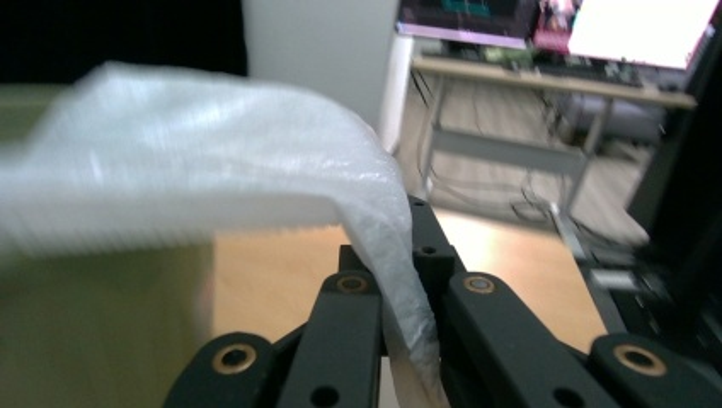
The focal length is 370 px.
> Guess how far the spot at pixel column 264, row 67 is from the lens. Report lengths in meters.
1.88
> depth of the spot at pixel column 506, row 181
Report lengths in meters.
2.37
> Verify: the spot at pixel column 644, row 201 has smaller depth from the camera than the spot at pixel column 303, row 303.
nope
